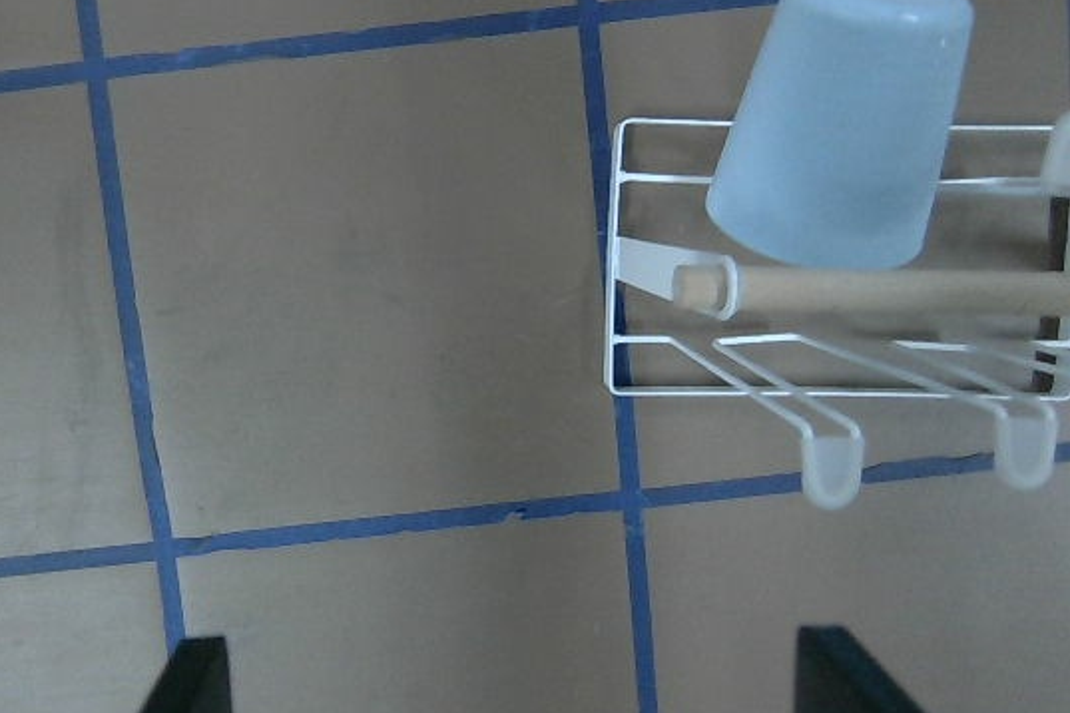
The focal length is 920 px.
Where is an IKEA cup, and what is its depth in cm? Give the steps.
Pixel: (829, 164)
Edges: (747, 92), (944, 140)
Size in pixels = √((944 - 747)² + (140 - 92)²) = 203 px
Real size ≈ 6.4 cm
Depth = focal length · real size / size in pixels = 920 · 6.4 / 203 = 29.0 cm
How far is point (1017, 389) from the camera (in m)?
0.460
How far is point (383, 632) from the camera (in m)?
0.475
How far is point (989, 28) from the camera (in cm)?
44.3
